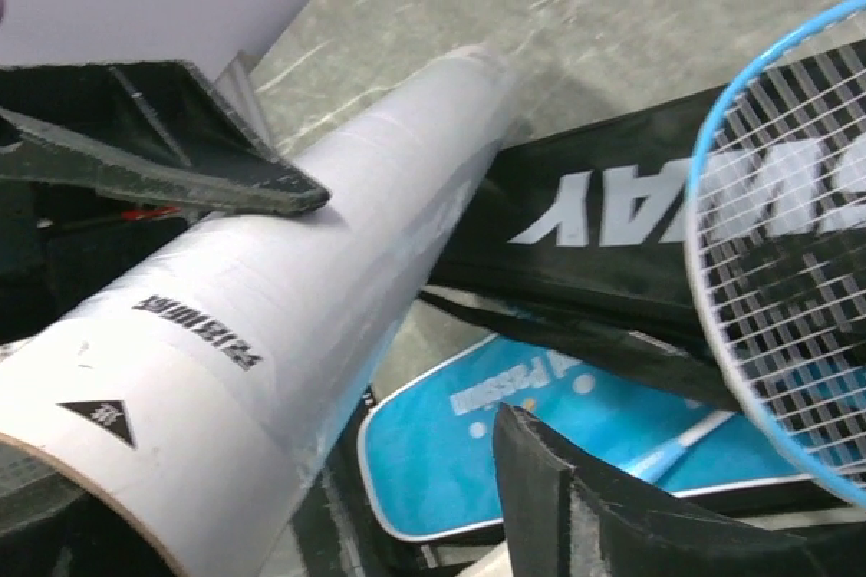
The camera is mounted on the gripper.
Q1. Suppose the white tube at <178, 395> and the light-blue-framed racket at <833, 194> were shifted, keeping their distances from the camera, so it looked straight through both. Which would be at the back, the light-blue-framed racket at <833, 194> or the white tube at <178, 395>?
A1. the light-blue-framed racket

Q2. Would telling the robot to swing its gripper rightward in the camera frame send it away from it or toward it, with respect to the light-blue-framed racket at <833, 194>?
A2. toward it

Q3. To pass between the light-blue-framed racket at <833, 194> and the white tube at <178, 395> without going around either, which side of the white tube at <178, 395> should the fingers skim past, right or left?
A3. right

